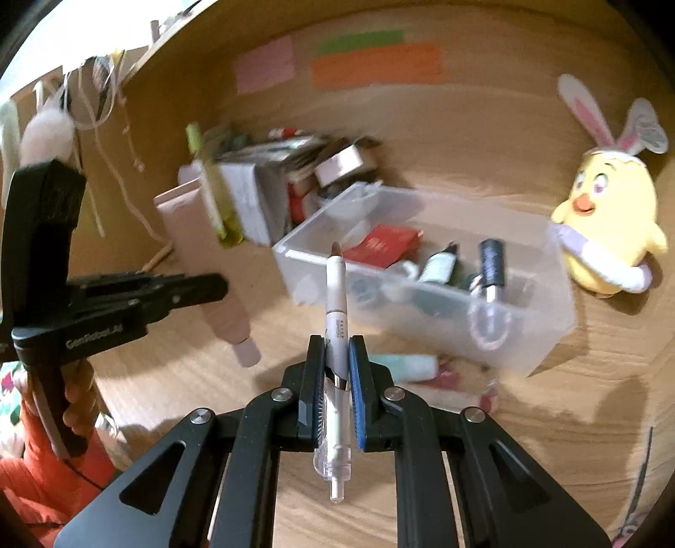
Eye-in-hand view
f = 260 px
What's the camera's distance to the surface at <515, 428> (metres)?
0.138 m
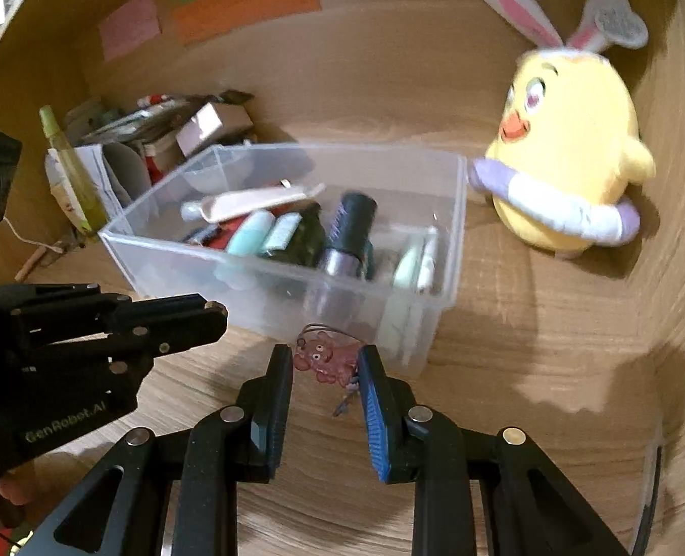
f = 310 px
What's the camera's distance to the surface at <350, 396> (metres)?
0.164 m
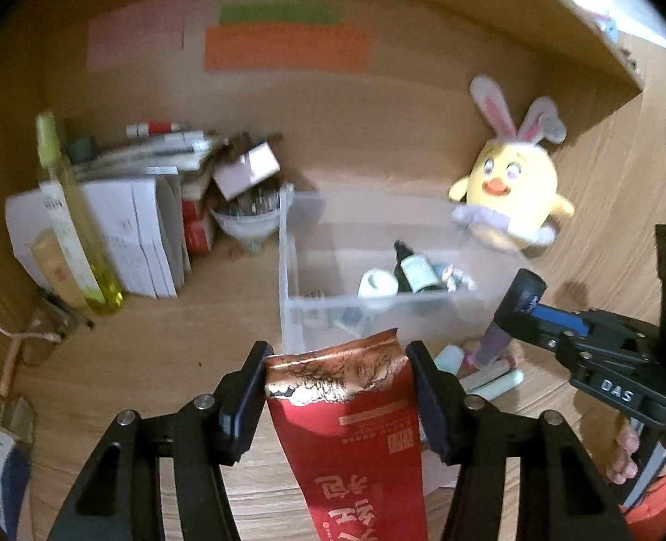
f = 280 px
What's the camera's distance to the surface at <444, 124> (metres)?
0.375 m
